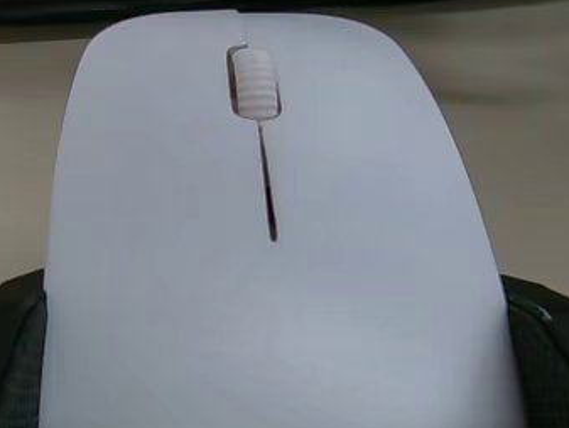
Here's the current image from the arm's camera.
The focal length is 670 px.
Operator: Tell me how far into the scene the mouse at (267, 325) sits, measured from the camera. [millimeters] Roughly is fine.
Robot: 77 millimeters
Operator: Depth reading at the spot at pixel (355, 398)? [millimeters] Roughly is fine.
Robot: 74 millimeters
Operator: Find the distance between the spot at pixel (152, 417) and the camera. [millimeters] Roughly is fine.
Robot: 70 millimeters
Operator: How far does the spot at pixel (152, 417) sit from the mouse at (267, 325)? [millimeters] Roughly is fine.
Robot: 16 millimeters
